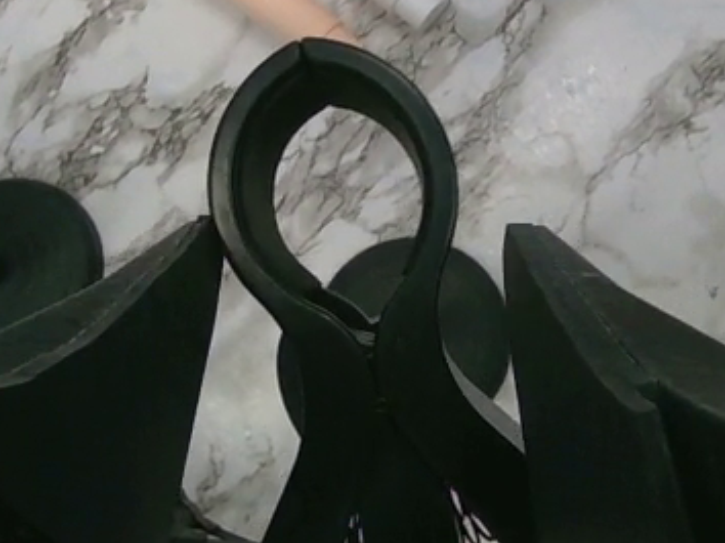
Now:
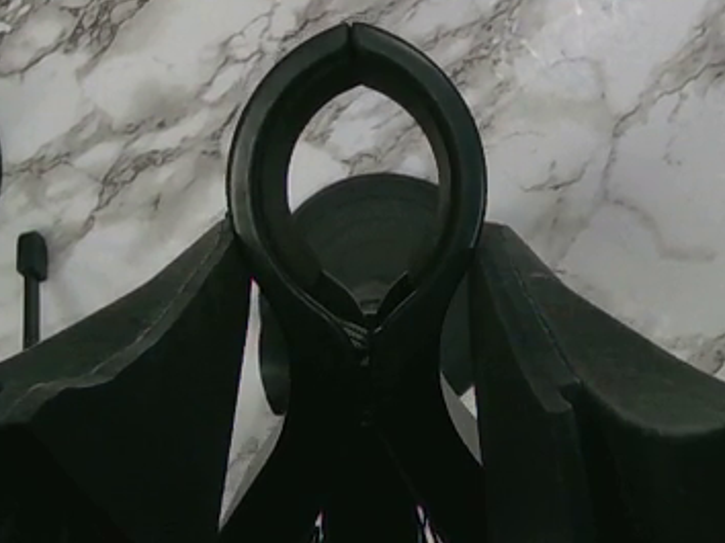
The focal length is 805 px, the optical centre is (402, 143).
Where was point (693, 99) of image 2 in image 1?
[648, 157]
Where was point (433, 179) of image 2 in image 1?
hidden
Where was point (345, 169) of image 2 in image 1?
[374, 237]
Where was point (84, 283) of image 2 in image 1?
hidden
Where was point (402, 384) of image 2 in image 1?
moved
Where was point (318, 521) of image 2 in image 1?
moved
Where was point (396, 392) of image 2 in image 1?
moved
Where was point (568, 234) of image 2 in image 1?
hidden
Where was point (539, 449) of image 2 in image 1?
on the gripper
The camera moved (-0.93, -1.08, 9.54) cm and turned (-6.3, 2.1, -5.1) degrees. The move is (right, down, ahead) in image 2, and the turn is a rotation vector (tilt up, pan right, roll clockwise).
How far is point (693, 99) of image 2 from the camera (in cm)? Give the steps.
Same point in image 1: (648, 157)
Lens distortion: small
Corrected for the turn = (648, 157) rotated by (6.3, -2.1, 5.1) degrees = (618, 89)
Disparity in x = 618 - 693 = -75 px
Pixels from centre = 618 - 402 = 216 px
Depth = (focal length * move right - pixels from centre * move ahead) / disparity = (805 * (-0.93) - 216 * 9.54) / (-75) = (-748.65 - 2060.64) / (-75) = -2809.29 / (-75) = 37.5 cm
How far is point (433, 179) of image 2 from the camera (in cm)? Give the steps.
Same point in image 1: hidden, so can't triangulate
Depth ≈ 36.8 cm
